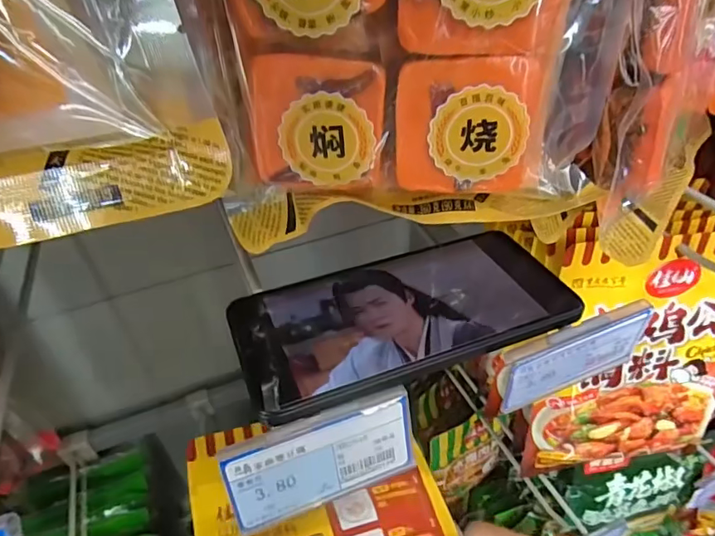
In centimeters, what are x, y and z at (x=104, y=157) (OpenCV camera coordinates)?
(-5.9, -2.6, 11.7)

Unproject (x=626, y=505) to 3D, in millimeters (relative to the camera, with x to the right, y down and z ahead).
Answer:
(363, 320, 672)

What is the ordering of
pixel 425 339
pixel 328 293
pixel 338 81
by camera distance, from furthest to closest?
1. pixel 328 293
2. pixel 425 339
3. pixel 338 81

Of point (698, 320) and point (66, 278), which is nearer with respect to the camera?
point (698, 320)

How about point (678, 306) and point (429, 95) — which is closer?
point (429, 95)

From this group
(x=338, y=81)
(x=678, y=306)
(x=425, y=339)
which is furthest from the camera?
(x=678, y=306)

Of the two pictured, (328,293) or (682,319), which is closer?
(328,293)

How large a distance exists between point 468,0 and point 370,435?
0.171 m

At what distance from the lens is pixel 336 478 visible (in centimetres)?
21.3

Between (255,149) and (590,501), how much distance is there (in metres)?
0.688

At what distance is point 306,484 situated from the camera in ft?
0.686

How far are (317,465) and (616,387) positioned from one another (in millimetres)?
320

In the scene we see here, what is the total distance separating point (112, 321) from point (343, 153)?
48.1cm

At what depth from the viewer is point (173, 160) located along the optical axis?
0.400 feet

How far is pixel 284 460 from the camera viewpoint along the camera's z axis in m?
0.199

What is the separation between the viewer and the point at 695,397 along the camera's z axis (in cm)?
43.3

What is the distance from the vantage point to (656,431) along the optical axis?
451 mm

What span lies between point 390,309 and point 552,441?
0.297 meters

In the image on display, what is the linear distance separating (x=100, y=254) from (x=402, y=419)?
438mm

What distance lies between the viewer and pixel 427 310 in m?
0.244

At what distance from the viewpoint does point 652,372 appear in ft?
1.368

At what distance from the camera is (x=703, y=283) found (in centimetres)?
38.0

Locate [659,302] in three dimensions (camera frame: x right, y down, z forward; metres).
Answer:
(0.231, 0.026, 0.382)
